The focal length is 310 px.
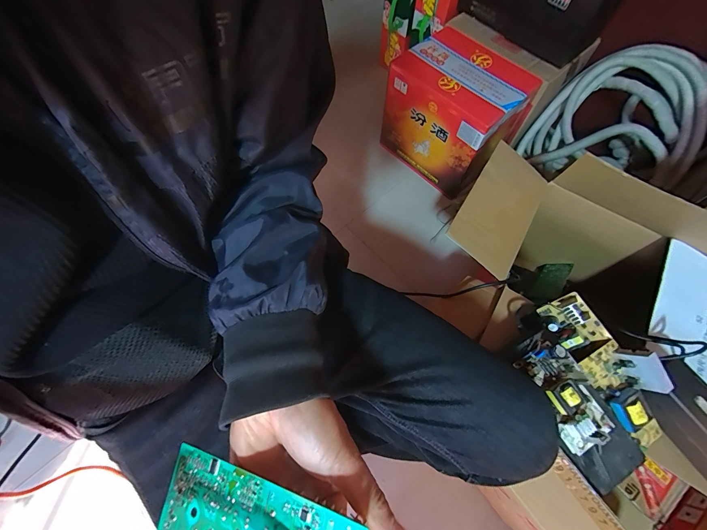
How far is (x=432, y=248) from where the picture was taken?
36.39 inches

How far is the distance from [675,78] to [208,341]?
3.732ft

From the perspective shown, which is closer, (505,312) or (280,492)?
(280,492)

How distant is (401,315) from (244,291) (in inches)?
7.55

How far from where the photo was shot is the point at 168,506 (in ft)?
0.73

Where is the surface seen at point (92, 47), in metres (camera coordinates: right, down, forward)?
(-0.115, -0.095, 0.138)

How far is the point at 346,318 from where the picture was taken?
0.36 m

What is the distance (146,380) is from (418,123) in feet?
2.84

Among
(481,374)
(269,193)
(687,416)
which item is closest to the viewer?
(269,193)

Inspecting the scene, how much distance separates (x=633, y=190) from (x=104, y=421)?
85.4cm

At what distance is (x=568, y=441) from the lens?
388mm

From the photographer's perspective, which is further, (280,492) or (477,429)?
(477,429)

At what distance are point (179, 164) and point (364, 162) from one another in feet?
2.96

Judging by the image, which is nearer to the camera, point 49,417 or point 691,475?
point 49,417

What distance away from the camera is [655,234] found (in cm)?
62.4

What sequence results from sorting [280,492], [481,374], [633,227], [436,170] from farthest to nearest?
[436,170], [633,227], [481,374], [280,492]

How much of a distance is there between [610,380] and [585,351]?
4.7 centimetres

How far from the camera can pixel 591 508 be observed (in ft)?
1.20

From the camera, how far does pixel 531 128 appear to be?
3.047 feet

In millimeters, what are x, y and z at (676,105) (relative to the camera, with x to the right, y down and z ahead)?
(792, -390, 768)

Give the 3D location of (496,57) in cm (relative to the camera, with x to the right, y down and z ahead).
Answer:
(37.2, -53.9, 81.4)

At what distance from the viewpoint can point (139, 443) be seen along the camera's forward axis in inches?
13.36

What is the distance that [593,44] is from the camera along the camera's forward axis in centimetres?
82.0
